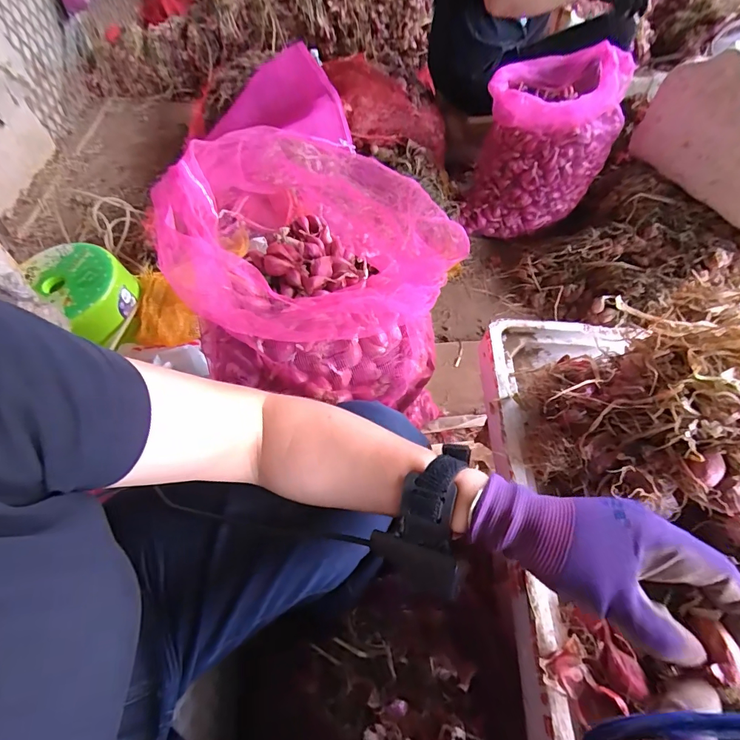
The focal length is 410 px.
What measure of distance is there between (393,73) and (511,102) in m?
0.505

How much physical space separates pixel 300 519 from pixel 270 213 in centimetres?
83.3

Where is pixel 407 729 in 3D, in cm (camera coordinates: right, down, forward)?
(3.8, 37.0, 41.7)

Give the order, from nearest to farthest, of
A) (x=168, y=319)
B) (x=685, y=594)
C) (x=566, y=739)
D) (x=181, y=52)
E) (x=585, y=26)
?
1. (x=685, y=594)
2. (x=566, y=739)
3. (x=168, y=319)
4. (x=585, y=26)
5. (x=181, y=52)

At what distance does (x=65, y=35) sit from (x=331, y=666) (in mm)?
2222

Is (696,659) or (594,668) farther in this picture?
(594,668)

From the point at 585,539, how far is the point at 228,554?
0.287 m

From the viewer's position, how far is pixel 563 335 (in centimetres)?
48.7

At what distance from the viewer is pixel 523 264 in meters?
1.135

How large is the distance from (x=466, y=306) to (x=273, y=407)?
92.3 centimetres

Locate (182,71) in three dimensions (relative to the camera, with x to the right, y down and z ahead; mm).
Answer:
(-718, -1140, 1549)

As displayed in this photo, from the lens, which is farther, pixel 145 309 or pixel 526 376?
pixel 145 309

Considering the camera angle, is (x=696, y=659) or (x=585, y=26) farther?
(x=585, y=26)

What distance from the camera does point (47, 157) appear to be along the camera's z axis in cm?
143.4

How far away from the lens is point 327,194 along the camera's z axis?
44.30 inches

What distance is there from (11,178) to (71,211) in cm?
20.9

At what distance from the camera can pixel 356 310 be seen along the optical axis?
1.309 ft

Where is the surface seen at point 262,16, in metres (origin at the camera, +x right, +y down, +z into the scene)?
(-0.382, -1.262, 1.445)

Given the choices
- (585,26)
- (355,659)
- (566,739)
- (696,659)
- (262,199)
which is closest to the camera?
(696,659)

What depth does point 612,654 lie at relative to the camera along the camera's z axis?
30.4cm

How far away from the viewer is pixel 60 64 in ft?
5.060

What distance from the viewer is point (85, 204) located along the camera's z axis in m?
1.313

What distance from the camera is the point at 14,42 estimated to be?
1350 millimetres
